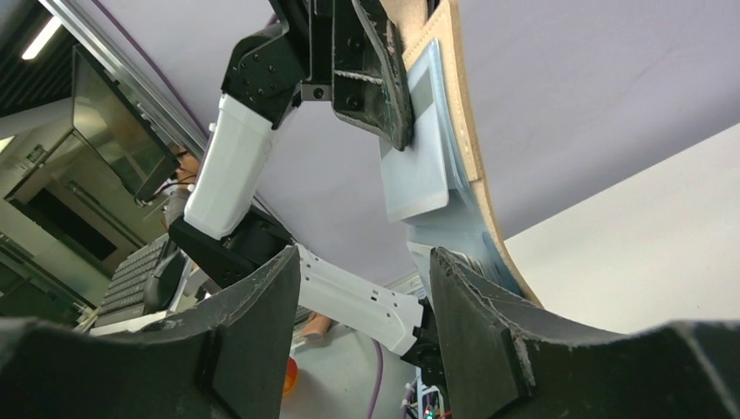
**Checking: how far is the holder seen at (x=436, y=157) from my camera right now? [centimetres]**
About 14.3 centimetres from the camera.

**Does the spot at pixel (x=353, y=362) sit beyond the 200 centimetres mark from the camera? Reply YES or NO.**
NO

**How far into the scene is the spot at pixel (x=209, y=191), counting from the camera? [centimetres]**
Around 39.5 centimetres.

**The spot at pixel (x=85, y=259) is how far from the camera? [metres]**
It's about 4.849 metres away.

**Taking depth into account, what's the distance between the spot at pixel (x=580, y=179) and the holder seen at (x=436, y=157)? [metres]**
My estimate is 0.669 metres.

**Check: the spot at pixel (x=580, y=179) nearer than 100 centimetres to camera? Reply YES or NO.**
YES

